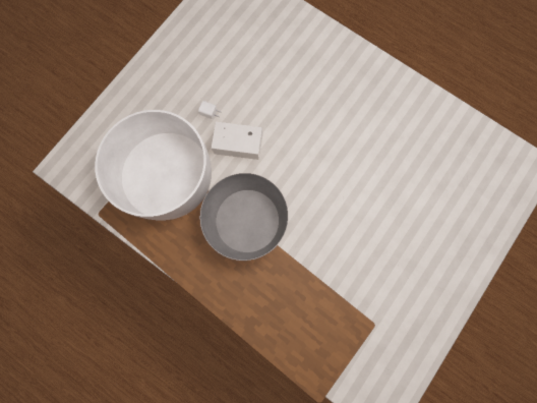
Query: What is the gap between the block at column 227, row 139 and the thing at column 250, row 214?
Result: 64 mm
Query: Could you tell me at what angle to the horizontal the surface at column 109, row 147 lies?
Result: 89 degrees
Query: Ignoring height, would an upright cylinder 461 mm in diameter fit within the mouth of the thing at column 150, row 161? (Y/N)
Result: N
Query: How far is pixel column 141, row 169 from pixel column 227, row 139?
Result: 225 mm
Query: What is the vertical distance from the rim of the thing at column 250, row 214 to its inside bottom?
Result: 85 mm
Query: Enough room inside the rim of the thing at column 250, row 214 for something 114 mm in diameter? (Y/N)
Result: Y
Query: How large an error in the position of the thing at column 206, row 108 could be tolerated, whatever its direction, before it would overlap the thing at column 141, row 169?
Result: 58 mm
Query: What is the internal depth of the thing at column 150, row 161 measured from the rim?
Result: 114 mm
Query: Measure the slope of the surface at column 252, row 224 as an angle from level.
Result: 0 degrees
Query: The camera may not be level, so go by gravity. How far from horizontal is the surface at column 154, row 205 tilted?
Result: 0 degrees
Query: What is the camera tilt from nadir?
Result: 10 degrees
